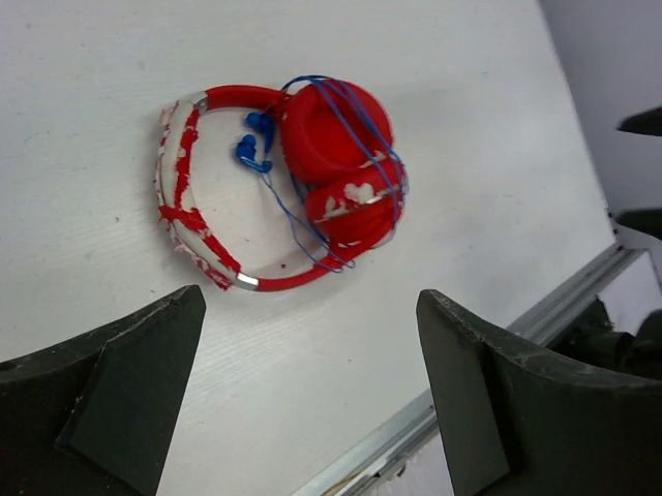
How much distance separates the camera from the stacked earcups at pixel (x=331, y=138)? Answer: Roughly 0.313 meters.
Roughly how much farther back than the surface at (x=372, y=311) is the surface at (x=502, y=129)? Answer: Roughly 0.141 meters.
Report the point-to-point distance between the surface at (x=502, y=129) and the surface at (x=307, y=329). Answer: Roughly 0.375 meters.
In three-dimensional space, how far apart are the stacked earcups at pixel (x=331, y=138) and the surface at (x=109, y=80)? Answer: Roughly 0.165 meters.
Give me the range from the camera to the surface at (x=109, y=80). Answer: Roughly 0.286 meters.
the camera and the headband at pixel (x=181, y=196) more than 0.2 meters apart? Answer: Yes.
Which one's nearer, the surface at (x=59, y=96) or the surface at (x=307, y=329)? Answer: The surface at (x=59, y=96).
